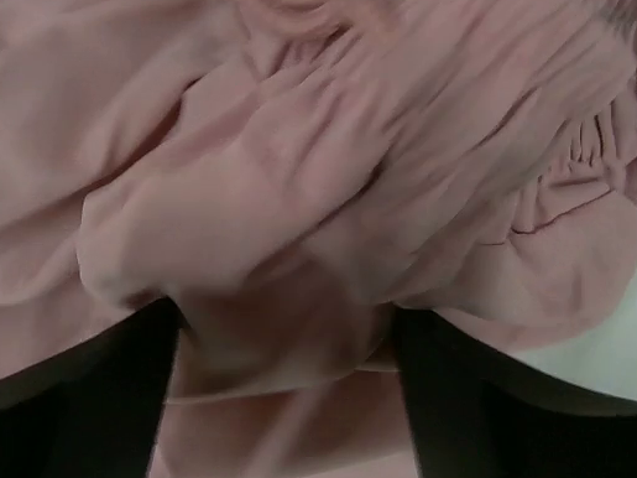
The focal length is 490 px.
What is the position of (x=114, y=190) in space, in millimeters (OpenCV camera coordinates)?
(-58, -14, 136)

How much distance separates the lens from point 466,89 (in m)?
0.12

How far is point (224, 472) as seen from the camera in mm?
143

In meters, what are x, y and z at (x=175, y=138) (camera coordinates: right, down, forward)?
(-0.040, -0.028, 0.134)

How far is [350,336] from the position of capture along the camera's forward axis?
0.429 ft

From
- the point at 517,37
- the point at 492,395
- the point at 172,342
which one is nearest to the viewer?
the point at 492,395

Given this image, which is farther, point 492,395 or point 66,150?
point 66,150

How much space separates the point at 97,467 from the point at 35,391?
0.02m

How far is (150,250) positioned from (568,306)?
0.368ft

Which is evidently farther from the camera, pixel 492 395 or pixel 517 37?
pixel 517 37

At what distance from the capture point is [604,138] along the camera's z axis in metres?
0.13

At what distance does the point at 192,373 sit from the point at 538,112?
111mm

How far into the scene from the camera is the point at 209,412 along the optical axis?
139 millimetres

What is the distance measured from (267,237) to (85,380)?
0.05 m

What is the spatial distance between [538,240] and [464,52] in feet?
0.17

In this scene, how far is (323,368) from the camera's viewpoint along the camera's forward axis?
5.23 inches

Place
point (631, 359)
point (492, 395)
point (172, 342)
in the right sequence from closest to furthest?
point (492, 395), point (172, 342), point (631, 359)

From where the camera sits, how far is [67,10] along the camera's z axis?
0.462 feet

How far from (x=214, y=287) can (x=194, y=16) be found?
0.08 m

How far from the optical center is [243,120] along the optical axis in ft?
0.42

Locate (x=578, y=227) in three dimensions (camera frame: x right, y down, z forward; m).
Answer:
(0.069, -0.003, 0.132)

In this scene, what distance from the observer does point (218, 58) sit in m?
0.14

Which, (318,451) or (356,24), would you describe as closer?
(356,24)
